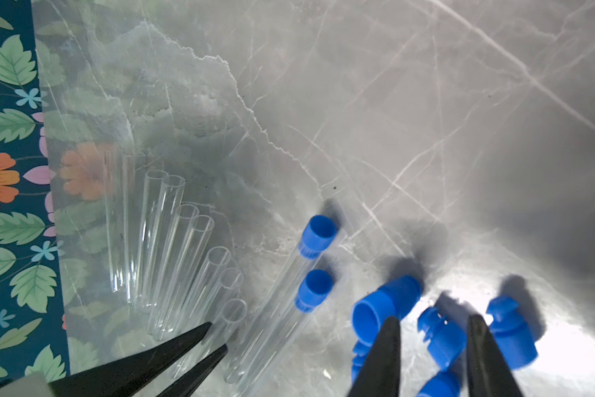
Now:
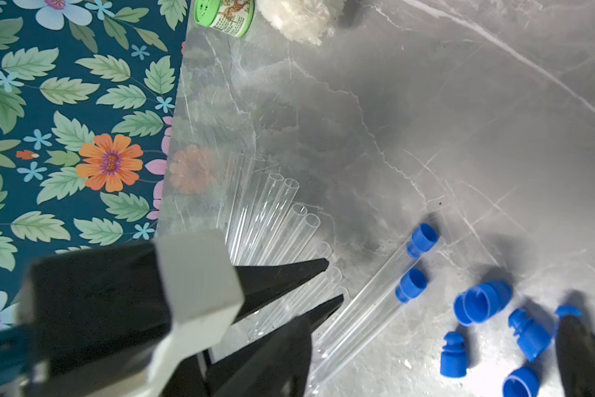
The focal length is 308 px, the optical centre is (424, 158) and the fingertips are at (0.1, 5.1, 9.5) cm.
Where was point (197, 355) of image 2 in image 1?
out of view
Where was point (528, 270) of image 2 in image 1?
[437, 259]
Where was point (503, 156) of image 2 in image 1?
[396, 119]
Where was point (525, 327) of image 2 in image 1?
[435, 330]
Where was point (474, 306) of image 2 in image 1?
[366, 319]
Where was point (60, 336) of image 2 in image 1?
out of view
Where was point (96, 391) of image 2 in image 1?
out of view
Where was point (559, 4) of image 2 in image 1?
out of view
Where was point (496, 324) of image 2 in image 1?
[405, 328]
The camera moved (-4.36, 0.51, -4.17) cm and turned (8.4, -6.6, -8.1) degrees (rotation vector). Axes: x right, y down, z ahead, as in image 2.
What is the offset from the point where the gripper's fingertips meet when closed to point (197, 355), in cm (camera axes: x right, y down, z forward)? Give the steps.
Same point in image 1: out of view, so can't triangulate
Depth ~ 16.9 cm
Right of the camera ~ -12.6 cm
Down from the camera ~ 10.1 cm
Offset = (right, down, depth) - fingertips = (-12.6, 10.1, 16.9) - (0.1, 5.1, 9.5) = (-12.7, 5.0, 7.4) cm
Between the fingers? no
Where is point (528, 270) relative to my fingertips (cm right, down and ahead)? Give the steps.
Same point in image 1: (437, 259)
Lens distortion: small
Without the rotation = (437, 259) rotated by (-8.4, 6.6, 8.1) degrees = (456, 317)
Parallax in x = 456 - 528 = -72 px
Pixels from centre = 456 - 424 = 32 px
Depth = (focal length * move right - pixels from centre * move ahead) / parallax = (308 * (-4.36) - 32 * (-4.17)) / (-72) = (-1342.88 - (-133.44)) / (-72) = -1209.44 / (-72) = 16.8 cm
Right of the camera ~ 5.6 cm
Down from the camera ~ 5.7 cm
Offset = (right, down, depth) - fingertips = (5.6, 5.7, 16.8) - (0.1, 5.1, 9.5) = (5.5, 0.6, 7.3) cm
Between the fingers? no
